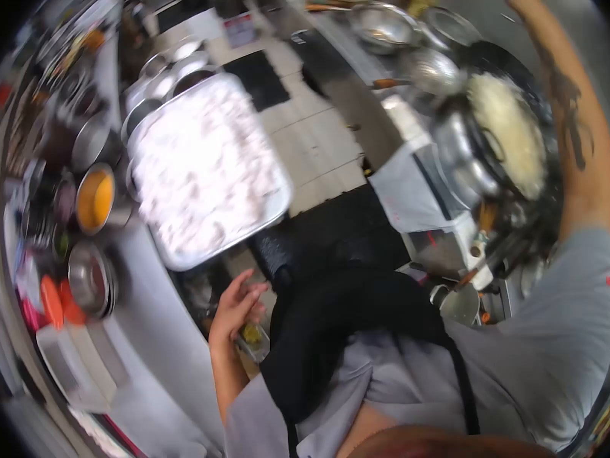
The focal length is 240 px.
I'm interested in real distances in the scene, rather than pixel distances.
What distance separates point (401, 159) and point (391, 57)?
1.445 feet

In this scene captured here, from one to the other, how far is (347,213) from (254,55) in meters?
1.432

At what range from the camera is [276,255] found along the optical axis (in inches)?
56.87

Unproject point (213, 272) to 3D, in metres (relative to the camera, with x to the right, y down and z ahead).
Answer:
(-0.422, 0.199, 1.008)

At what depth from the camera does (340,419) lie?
153 millimetres

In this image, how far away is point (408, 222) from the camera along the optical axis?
921 mm

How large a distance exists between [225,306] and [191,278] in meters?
0.590

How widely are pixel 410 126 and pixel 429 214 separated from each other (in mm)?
320

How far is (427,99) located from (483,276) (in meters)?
0.691

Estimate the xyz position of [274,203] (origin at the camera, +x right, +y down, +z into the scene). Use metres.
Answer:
(-0.070, -0.058, 0.536)

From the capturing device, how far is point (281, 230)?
56.61 inches

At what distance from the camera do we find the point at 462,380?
0.143 metres

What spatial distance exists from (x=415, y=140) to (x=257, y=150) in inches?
19.90

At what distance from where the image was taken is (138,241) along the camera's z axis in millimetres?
543

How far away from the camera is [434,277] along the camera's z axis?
1.199 metres

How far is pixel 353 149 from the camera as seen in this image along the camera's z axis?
4.360 feet

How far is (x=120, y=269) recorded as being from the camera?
1.706ft

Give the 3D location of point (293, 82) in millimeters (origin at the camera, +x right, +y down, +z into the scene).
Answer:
(-89, -975, 1345)
